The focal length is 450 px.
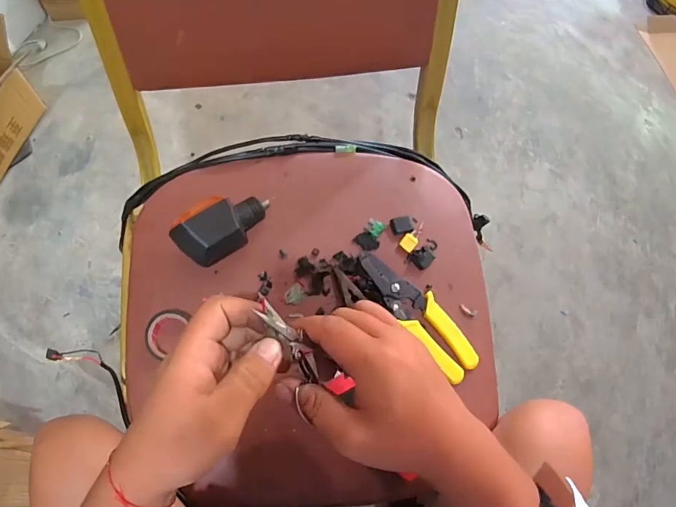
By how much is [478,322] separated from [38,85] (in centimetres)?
126.2

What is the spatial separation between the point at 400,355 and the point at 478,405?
8.25 inches

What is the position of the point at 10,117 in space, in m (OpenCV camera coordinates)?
(-0.804, -0.355, 0.871)

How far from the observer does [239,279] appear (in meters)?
0.448

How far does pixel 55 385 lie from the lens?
2.545ft

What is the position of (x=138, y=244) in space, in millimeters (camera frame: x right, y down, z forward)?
(-215, -10, 452)

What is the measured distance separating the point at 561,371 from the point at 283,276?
0.775 m

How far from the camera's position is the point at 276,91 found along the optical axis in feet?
3.516

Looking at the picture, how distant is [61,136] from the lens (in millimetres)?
978

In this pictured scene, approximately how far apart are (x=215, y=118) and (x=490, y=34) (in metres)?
0.862

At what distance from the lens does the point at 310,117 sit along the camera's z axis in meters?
1.040

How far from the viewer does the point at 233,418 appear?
229 millimetres

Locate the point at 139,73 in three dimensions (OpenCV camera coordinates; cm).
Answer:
(-24.3, -23.3, 49.8)

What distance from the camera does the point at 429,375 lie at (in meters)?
0.272

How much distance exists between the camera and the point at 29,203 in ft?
2.947

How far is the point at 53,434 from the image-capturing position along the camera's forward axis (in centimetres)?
34.0

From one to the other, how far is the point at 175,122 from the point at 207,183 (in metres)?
0.629

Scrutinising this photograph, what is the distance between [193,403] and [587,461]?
372 millimetres
